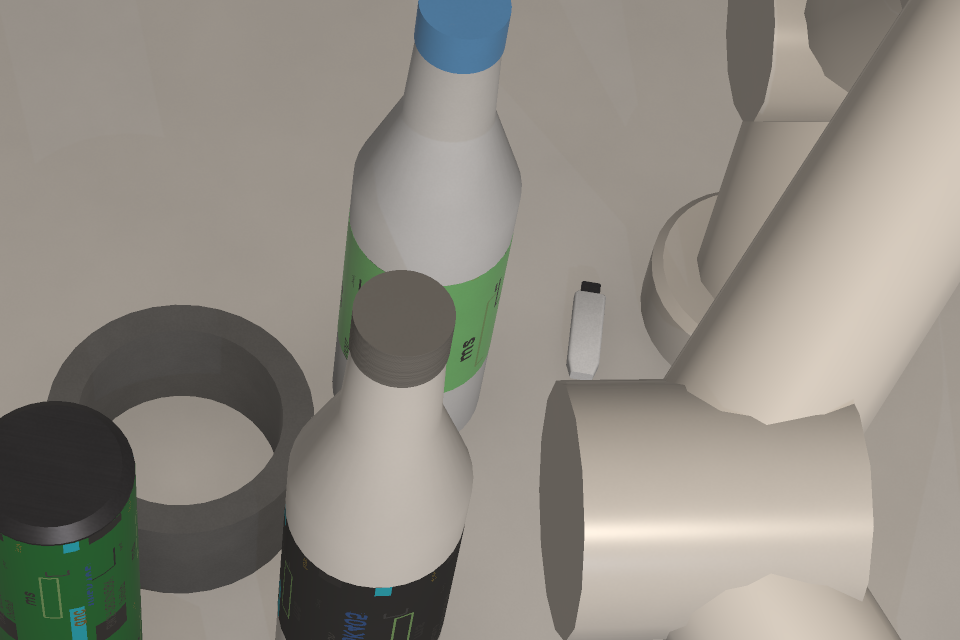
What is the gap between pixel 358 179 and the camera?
768 mm

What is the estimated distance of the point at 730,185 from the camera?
843 mm

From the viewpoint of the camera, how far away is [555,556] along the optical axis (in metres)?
0.567

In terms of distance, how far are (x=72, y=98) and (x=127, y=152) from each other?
0.124ft

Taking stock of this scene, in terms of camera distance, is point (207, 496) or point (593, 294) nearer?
point (207, 496)

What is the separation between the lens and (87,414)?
713mm

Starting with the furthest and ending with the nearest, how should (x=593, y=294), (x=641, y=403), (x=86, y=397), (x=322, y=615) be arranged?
(x=593, y=294) → (x=86, y=397) → (x=322, y=615) → (x=641, y=403)

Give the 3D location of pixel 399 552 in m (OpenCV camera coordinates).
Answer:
(-0.025, 0.073, 0.693)

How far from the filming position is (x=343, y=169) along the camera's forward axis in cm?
94.8

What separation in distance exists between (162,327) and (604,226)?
0.211 metres

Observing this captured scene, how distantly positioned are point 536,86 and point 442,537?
1.108 ft

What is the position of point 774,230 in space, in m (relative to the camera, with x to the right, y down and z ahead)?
(0.076, -0.023, 0.563)

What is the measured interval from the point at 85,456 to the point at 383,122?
0.156m

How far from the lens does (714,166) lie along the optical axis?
38.24 inches

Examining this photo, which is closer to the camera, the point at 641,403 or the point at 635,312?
the point at 641,403

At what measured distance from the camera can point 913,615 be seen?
0.858m

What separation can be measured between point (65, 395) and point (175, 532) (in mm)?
71

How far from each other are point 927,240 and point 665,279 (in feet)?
1.123

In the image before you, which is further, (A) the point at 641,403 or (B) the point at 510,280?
(B) the point at 510,280

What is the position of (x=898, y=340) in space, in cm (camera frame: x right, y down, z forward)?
(10.6, 0.5, 55.4)

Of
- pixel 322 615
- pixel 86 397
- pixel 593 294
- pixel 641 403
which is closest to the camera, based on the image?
pixel 641 403

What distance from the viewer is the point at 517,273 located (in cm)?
92.8

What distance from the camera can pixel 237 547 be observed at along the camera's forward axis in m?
0.811
